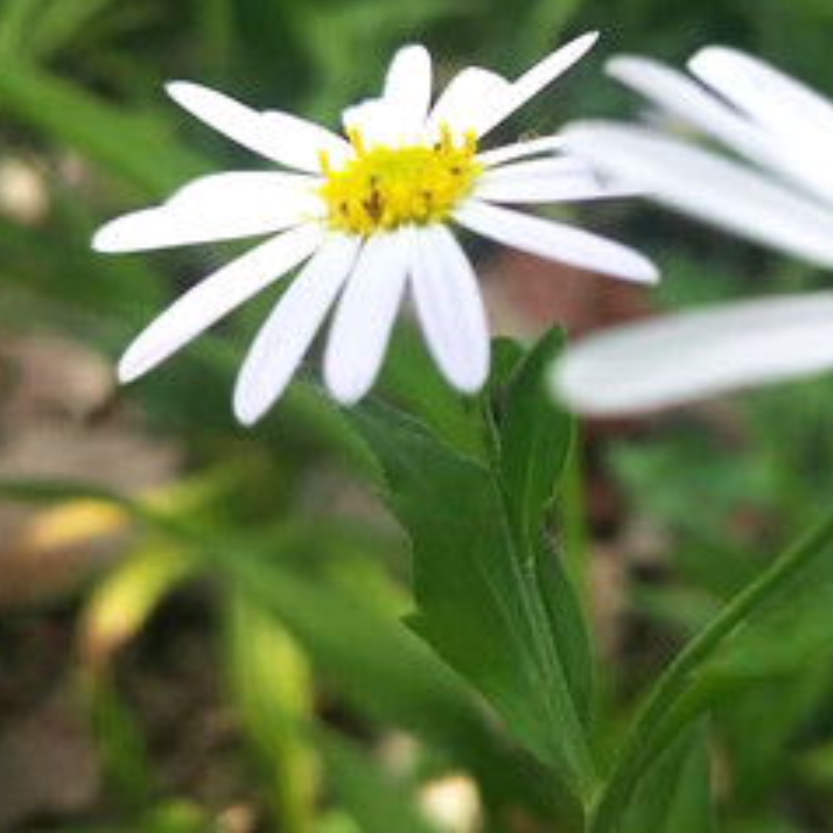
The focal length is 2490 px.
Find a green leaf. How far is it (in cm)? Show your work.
Pixel: (481, 589)
Opposite edges: (386, 407), (586, 792)
Size in pixels = √((586 − 386)² + (792 − 407)²) = 434 px
Physical size ≈ 1.7 cm
Distance = focal length × physical size ÷ size in pixels = 2490 × 1.7 ÷ 434 = 9.8 cm
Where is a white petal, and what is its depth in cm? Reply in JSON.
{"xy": [726, 348], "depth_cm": 7.7}
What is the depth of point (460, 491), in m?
0.093
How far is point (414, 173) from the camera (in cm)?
10.0
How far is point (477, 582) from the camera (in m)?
0.095
